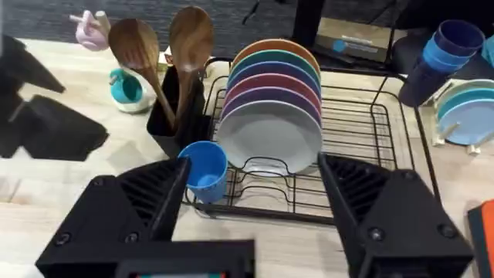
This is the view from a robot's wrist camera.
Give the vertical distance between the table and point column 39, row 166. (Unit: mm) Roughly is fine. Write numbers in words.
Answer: zero millimetres
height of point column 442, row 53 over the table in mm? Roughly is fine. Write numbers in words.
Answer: one hundred fifty-seven millimetres
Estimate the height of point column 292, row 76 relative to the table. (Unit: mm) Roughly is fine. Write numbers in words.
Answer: one hundred sixty-one millimetres
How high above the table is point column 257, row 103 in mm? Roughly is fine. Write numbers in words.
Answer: one hundred sixty-five millimetres
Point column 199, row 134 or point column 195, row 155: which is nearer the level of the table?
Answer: point column 199, row 134
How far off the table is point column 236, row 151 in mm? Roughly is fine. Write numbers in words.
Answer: fifty millimetres
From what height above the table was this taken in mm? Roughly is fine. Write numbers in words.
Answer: four hundred ninety-eight millimetres
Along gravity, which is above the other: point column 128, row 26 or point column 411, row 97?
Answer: point column 128, row 26
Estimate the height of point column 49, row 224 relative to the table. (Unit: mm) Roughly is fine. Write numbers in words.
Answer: zero millimetres
